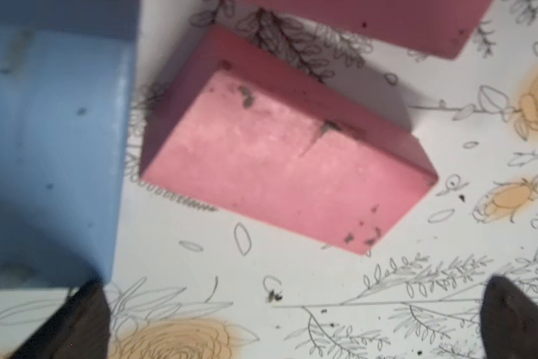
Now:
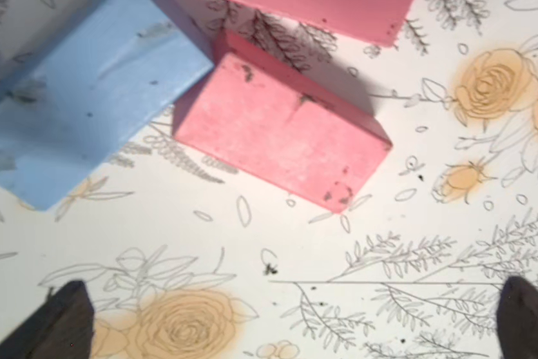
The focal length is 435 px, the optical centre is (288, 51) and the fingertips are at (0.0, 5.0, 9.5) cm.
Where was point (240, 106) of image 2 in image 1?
[235, 139]
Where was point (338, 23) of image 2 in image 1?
[383, 29]
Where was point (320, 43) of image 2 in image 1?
[350, 43]
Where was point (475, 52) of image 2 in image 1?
out of view
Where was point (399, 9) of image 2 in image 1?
[473, 10]
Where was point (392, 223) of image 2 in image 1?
[422, 245]
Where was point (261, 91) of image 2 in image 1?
[266, 119]
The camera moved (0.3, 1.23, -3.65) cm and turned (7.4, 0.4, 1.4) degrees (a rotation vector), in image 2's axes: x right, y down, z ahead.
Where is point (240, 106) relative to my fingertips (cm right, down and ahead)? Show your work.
In image 1: (235, 139)
Lens distortion: small
With the camera's turn undone = (235, 139) rotated by (-7.4, -0.4, -1.4) degrees = (233, 201)
Disparity in y = 201 − 106 = 95 px
Pixels from centre = 201 − 51 = 150 px
Depth = (focal length × move down − pixels from centre × move ahead) ÷ disparity = (435 × 1.23 − 150 × (-3.65)) ÷ 95 = (535.05 − (-547.5)) ÷ 95 = 1082.55 ÷ 95 = 11.4 cm
Right of the camera = (x − centre x) × depth ÷ focal length = (240 − 288) × 11.4 ÷ 435 = -1.3 cm
Down from the camera = (y − centre y) × depth ÷ focal length = (106 − 51) × 11.4 ÷ 435 = 1.4 cm
Offset = (right, down, depth) − fingertips = (-1.3, 1.4, 11.4) − (0.0, 5.0, 9.5) = (-1.3, -3.6, 1.9) cm
Between the fingers? no
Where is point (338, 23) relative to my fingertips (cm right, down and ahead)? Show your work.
In image 1: (383, 29)
Lens distortion: small
With the camera's turn undone = (383, 29) rotated by (-7.4, -0.4, -1.4) degrees = (380, 83)
Disparity in y = 83 − 23 = 60 px
Pixels from centre = 83 − 51 = 32 px
Depth = (focal length × move down − pixels from centre × move ahead) ÷ disparity = (435 × 1.23 − 32 × (-3.65)) ÷ 60 = (535.05 − (-116.8)) ÷ 60 = 651.85 ÷ 60 = 10.9 cm
Right of the camera = (x − centre x) × depth ÷ focal length = (338 − 288) × 10.9 ÷ 435 = 1.3 cm
Down from the camera = (y − centre y) × depth ÷ focal length = (23 − 51) × 10.9 ÷ 435 = -0.7 cm
Offset = (right, down, depth) − fingertips = (1.3, -0.7, 10.9) − (0.0, 5.0, 9.5) = (1.3, -5.7, 1.4) cm
Between the fingers? no
